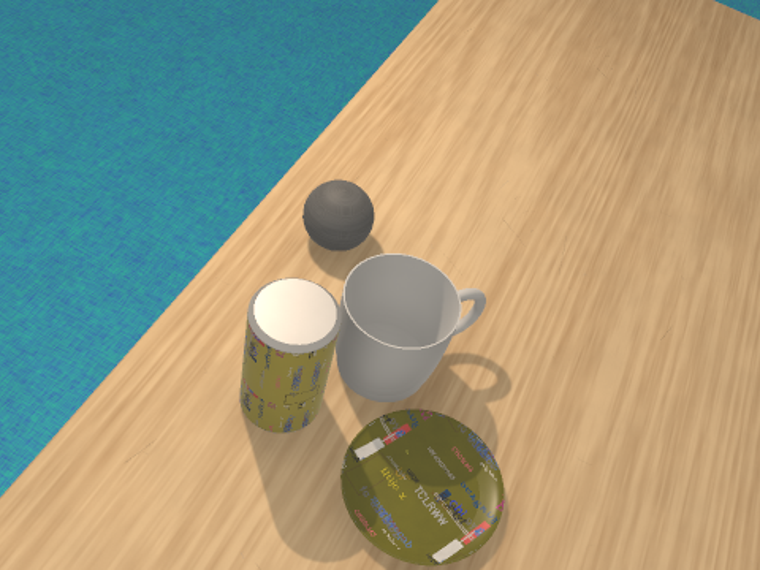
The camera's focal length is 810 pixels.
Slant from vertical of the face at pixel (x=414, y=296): 4 deg
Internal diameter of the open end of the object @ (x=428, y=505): 12.8 cm
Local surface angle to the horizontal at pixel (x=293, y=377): 90 deg
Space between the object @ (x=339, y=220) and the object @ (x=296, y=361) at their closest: 12.0 cm
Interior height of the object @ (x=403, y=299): 8.7 cm
